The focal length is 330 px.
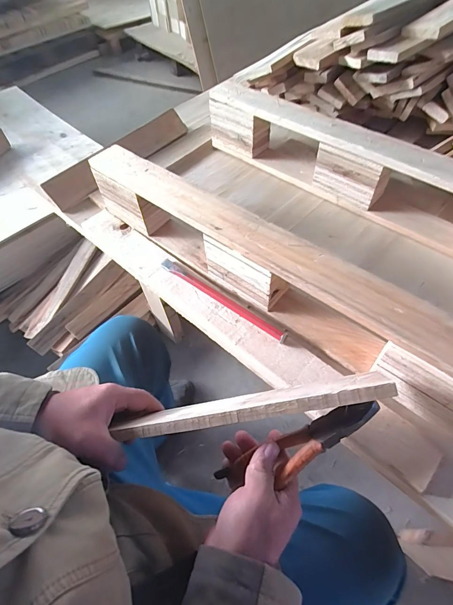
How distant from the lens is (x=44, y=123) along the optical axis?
1626 mm

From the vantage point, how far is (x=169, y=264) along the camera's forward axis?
54.3 cm

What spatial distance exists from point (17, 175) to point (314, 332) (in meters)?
1.458

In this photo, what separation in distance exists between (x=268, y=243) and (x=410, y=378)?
0.747 ft

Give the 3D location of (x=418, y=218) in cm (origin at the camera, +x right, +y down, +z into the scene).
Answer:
(34.2, -14.9, 58.8)

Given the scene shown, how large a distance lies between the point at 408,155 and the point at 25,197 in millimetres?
1329

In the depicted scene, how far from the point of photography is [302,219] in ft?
2.053

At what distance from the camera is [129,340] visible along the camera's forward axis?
60.2cm

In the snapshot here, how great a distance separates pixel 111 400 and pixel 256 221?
0.288 meters

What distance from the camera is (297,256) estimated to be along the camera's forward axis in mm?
407

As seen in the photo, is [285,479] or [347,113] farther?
[347,113]

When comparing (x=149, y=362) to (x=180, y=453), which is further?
(x=180, y=453)

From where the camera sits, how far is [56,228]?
1.220m

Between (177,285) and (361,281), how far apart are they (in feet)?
0.900

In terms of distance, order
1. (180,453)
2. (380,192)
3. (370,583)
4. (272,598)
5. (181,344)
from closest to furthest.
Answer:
(272,598)
(370,583)
(380,192)
(180,453)
(181,344)

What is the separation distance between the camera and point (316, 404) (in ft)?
1.061

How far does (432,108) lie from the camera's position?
64.4 centimetres

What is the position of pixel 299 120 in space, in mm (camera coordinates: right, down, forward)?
(134, -335, 607)

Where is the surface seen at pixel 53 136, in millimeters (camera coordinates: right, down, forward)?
(-828, -792, 1579)

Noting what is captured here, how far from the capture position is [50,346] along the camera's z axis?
999mm

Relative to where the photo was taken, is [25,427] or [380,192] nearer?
[25,427]

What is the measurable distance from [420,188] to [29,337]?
1112 mm

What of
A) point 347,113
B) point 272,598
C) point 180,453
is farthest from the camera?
point 180,453
